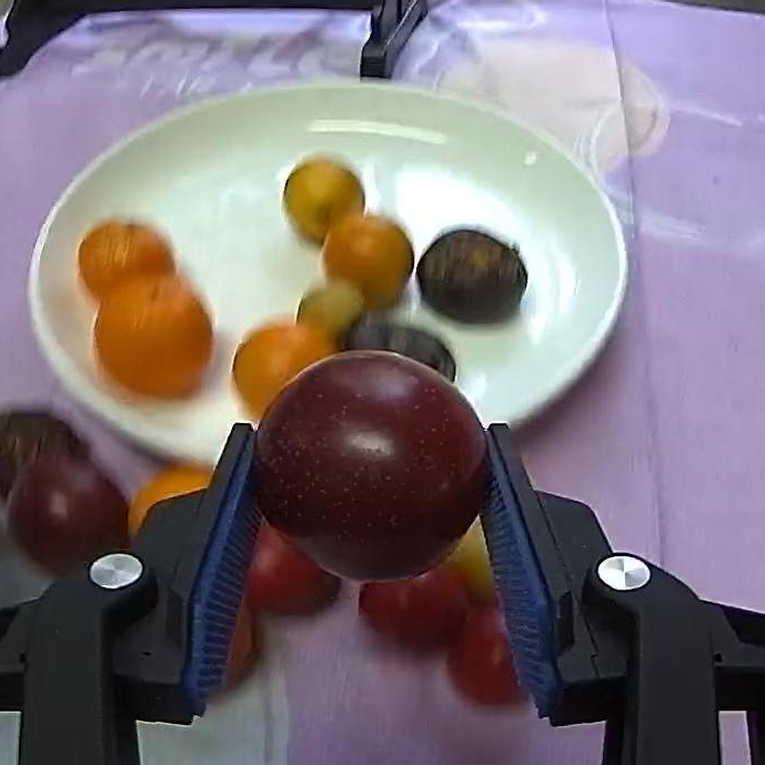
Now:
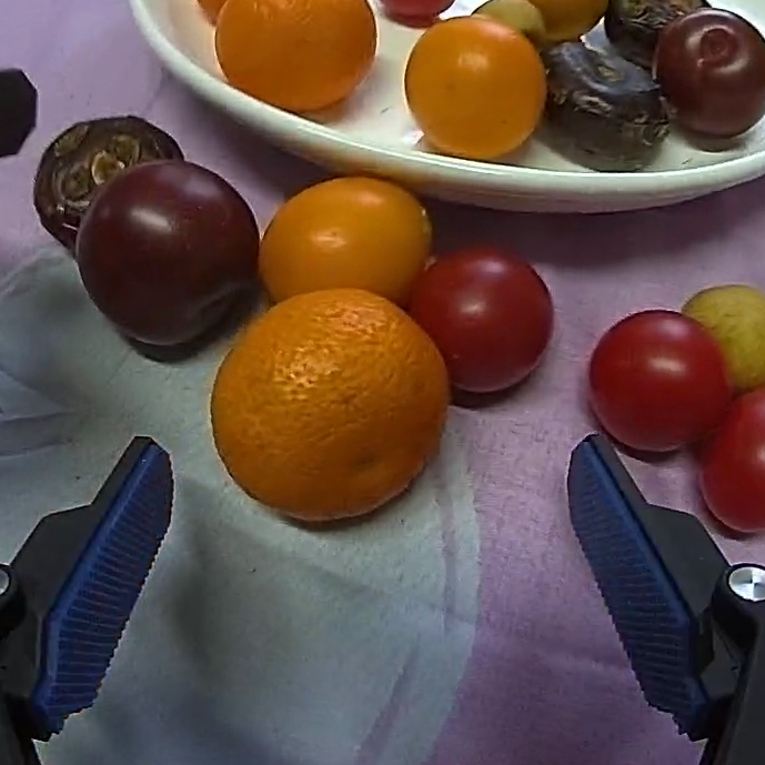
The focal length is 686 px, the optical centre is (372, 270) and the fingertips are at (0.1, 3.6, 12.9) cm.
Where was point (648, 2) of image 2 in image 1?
[450, 262]
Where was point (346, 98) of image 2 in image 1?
[197, 382]
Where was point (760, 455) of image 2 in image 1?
[495, 654]
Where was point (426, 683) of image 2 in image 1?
out of view
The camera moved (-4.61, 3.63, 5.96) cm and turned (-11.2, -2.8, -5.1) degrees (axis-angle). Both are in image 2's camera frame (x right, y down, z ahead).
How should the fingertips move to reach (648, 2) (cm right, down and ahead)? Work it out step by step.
In image 1: (450, 262)
Lens distortion: too large to triangulate
Estimated depth ≈ 20.3 cm
Right of the camera ≈ 9.2 cm
Down from the camera ≈ -8.9 cm
Offset = (right, down, depth) - fingertips = (9.2, -8.9, 20.3) - (0.1, 3.6, 12.9) = (9.1, -12.5, 7.4) cm
Is that point where the fingertips would close? no
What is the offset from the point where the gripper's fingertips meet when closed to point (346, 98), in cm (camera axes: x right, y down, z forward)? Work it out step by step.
In image 1: (197, 382)
Lens distortion: small
Corrected for the turn = (197, 382) rotated by (11.2, 2.8, 5.1) degrees = (231, 232)
Parallax in y = 232 - 98 = 134 px
Pixels from centre = 232 - 270 = -38 px
Depth = (focal length · move down - pixels from centre · move ahead) / parallax = (686 · 3.63 - (-38) · 5.96) / 134 = (2490.18 - (-226.48)) / 134 = 2716.66 / 134 = 20.3 cm
Right of the camera = (x - centre x) · depth / focal length = (346 - 372) · 20.3 / 686 = -0.8 cm
Down from the camera = (y - centre y) · depth / focal length = (98 - 270) · 20.3 / 686 = -5.1 cm
Offset = (right, down, depth) - fingertips = (-0.8, -5.1, 20.3) - (0.1, 3.6, 12.9) = (-0.9, -8.7, 7.4) cm
Is that point where the fingertips would close? no
